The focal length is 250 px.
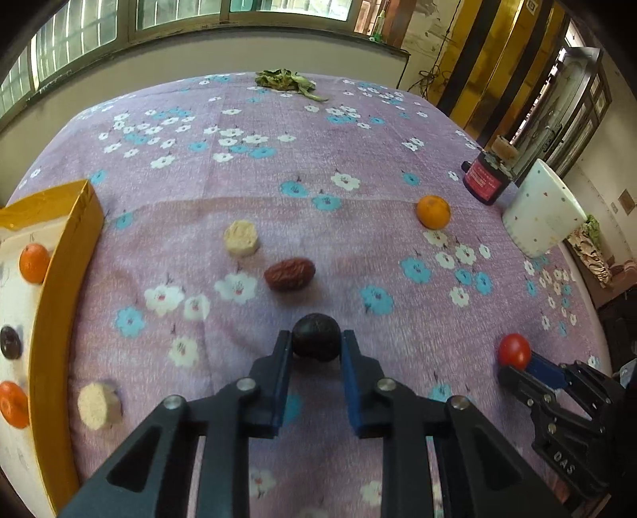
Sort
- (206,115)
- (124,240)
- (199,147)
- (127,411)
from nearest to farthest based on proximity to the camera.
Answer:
(127,411), (124,240), (199,147), (206,115)

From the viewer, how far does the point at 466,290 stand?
0.18m

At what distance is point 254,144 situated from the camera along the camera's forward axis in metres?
0.23

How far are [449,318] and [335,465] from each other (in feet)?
0.41

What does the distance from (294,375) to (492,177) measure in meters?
0.31

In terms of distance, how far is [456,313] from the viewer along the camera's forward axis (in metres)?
0.16

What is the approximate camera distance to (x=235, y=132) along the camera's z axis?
0.776 feet

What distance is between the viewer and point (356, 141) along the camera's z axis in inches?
10.41

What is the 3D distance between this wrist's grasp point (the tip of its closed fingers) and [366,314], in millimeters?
40

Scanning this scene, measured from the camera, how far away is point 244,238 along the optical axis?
0.15 meters

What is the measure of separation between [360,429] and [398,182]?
9.17 inches

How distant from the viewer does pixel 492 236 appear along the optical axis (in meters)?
0.23

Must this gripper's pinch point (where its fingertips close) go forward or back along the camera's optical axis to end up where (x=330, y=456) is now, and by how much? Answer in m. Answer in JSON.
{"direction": "back", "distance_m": 0.027}

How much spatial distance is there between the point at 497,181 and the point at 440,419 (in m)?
0.30

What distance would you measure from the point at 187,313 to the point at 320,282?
0.08 m

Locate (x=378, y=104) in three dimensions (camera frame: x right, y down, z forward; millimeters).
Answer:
(119, -319, 368)

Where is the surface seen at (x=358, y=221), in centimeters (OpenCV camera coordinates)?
(3.4, -4.2, 19.0)

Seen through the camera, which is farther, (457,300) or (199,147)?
(199,147)

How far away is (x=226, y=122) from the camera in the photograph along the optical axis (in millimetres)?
246

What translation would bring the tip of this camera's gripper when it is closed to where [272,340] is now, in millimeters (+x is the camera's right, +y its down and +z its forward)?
(-23, 2, 0)

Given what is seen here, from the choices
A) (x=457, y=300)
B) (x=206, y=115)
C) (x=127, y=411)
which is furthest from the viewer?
(x=206, y=115)

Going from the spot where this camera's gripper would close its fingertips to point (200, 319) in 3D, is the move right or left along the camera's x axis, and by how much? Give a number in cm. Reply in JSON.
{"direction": "left", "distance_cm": 6.6}

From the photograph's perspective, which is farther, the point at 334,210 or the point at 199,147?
the point at 199,147

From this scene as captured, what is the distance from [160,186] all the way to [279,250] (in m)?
0.13

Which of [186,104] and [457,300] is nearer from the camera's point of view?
[457,300]

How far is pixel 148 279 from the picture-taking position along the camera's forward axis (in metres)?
0.13

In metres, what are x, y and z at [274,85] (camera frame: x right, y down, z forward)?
(-0.071, -0.329, 0.328)
